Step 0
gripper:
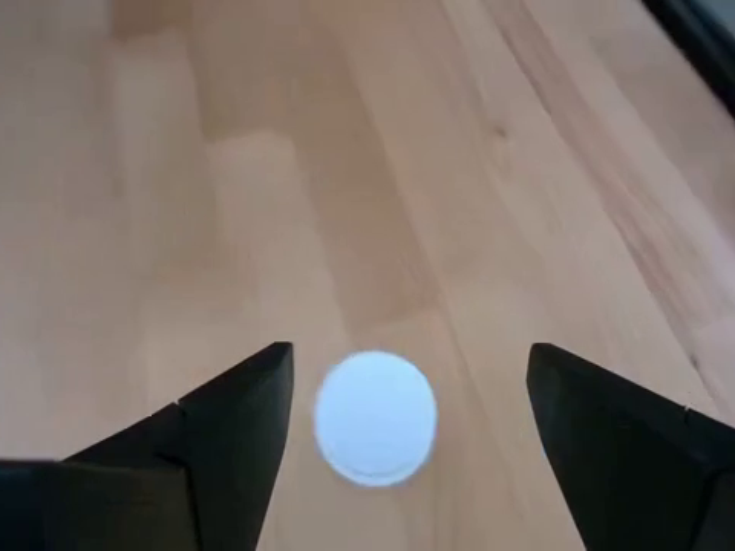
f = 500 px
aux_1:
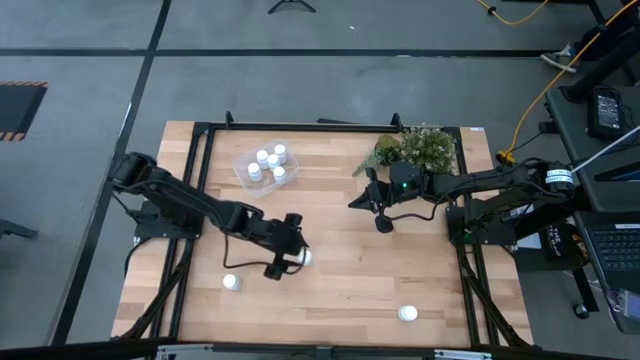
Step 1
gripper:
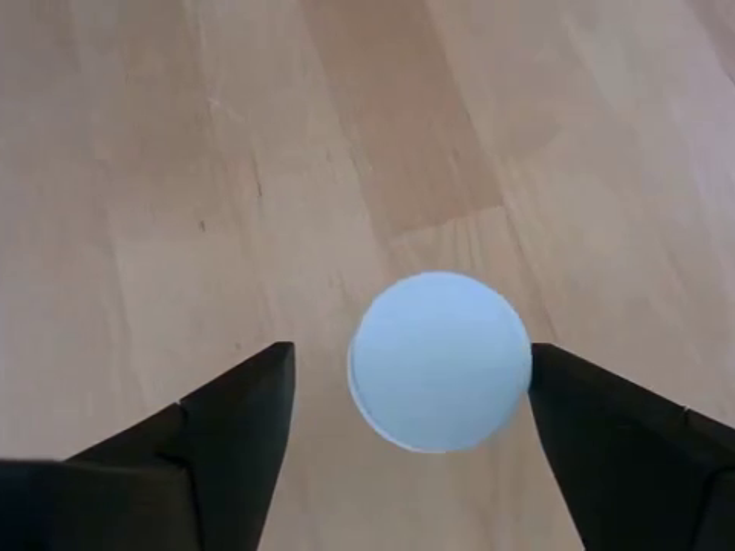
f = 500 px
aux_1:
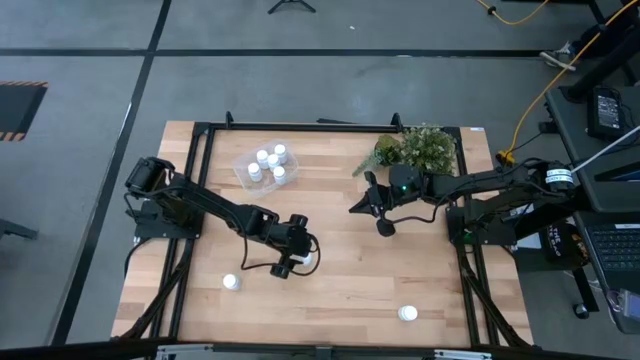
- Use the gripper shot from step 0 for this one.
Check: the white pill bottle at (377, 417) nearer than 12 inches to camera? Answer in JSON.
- {"value": true}
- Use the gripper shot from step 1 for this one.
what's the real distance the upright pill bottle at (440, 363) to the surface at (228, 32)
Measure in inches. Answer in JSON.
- {"value_in": 6.6}
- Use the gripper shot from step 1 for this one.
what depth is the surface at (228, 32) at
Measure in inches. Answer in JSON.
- {"value_in": 7.8}
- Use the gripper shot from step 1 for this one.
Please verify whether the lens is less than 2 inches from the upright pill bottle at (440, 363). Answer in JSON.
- {"value": false}
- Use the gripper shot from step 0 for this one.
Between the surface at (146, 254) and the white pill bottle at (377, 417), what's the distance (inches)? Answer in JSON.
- {"value_in": 6.4}
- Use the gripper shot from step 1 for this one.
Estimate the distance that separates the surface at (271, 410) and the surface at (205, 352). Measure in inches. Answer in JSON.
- {"value_in": 3.6}
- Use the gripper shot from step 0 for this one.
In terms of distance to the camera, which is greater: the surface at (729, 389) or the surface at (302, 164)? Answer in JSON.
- {"value": "surface at (302, 164)"}
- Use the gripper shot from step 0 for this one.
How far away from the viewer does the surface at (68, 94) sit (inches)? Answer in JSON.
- {"value_in": 11.6}
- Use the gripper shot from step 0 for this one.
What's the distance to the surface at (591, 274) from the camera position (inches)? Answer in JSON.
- {"value_in": 9.4}
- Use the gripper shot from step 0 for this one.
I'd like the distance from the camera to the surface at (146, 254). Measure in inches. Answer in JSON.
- {"value_in": 9.8}
